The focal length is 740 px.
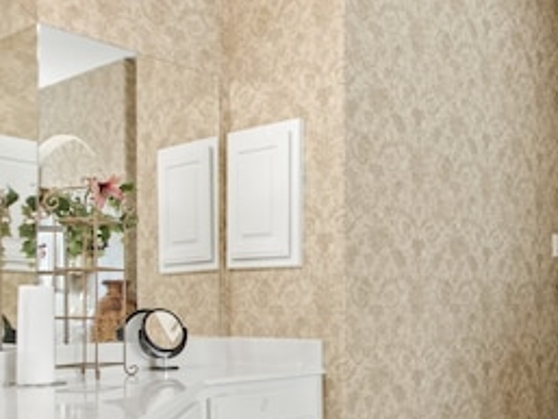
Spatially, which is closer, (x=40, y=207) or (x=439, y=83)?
(x=40, y=207)

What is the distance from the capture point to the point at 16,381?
2338 millimetres

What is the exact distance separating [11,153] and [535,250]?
2593 mm

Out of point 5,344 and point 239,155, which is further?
point 239,155

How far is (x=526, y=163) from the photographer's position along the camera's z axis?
3.87m

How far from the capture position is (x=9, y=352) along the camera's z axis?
2.36 meters

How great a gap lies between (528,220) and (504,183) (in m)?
0.31

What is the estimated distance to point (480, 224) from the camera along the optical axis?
3.50 m

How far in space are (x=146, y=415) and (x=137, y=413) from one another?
0.03 m

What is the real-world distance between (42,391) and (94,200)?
812 mm

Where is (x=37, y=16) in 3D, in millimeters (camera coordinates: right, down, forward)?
(-797, -651, 2878)

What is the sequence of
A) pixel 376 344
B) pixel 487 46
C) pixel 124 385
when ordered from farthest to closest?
pixel 487 46, pixel 376 344, pixel 124 385

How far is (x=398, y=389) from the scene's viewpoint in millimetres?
2985

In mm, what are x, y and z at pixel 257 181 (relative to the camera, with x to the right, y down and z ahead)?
(-74, -111, 3188)

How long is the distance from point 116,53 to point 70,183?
22.0 inches

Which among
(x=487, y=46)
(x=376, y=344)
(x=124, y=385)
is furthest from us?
(x=487, y=46)

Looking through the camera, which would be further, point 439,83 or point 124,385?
point 439,83

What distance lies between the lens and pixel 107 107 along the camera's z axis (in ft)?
9.94

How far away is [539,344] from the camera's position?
383 centimetres

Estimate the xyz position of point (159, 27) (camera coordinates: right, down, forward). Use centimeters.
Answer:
(-45, -71, 322)

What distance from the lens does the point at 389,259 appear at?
3.00 m

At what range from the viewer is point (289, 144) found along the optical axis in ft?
10.1

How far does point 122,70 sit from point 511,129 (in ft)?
6.25
